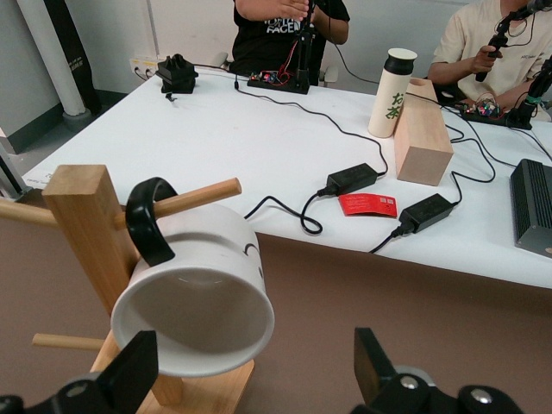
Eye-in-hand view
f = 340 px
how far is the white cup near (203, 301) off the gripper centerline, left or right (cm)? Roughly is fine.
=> For the white cup near (203, 301): 5 centimeters left.
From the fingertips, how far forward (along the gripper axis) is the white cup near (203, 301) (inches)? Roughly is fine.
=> 4 inches forward.
